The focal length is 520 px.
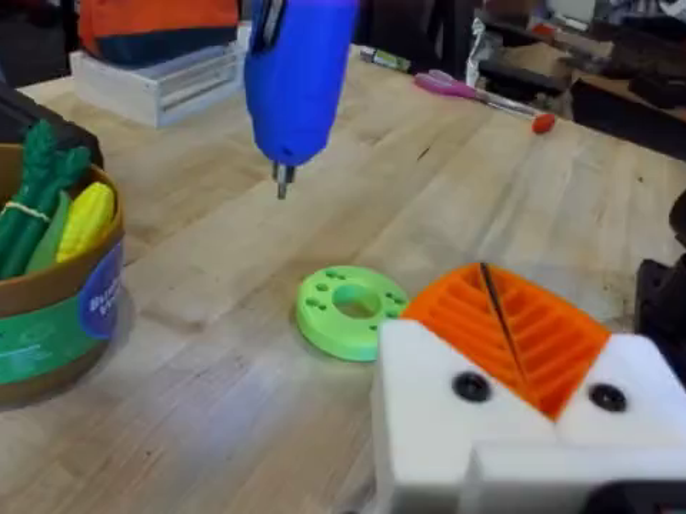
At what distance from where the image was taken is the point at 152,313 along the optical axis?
1.221ft

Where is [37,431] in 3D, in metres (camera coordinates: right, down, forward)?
(-0.167, 0.096, 0.289)

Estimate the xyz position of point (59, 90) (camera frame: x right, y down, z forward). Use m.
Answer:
(-0.330, -0.194, 0.617)

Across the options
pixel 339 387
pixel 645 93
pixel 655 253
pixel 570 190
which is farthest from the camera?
pixel 645 93

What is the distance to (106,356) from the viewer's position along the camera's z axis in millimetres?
337

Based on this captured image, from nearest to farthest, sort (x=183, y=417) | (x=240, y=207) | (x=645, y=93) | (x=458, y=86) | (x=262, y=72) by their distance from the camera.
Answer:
(x=262, y=72) < (x=183, y=417) < (x=240, y=207) < (x=458, y=86) < (x=645, y=93)

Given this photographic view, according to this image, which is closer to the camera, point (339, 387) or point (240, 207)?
point (339, 387)

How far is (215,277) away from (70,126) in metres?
0.181

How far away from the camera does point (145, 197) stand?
0.482 meters

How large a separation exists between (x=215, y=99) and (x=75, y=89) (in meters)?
0.159

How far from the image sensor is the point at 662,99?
54.75 inches

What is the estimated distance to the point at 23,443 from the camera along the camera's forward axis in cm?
28.2

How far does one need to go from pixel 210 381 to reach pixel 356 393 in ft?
0.313

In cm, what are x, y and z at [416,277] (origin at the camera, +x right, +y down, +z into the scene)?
(6.6, 1.8, 46.0)

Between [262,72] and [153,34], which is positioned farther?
[153,34]

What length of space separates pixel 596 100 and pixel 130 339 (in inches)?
55.63

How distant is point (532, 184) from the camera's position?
65.8 cm

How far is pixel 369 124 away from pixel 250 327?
420mm

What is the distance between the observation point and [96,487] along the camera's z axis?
27.1 centimetres

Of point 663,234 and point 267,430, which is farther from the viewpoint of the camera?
point 663,234

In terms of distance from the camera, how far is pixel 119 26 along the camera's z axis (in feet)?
1.804

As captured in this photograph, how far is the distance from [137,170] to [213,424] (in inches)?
11.86

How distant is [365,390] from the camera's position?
35.1 cm
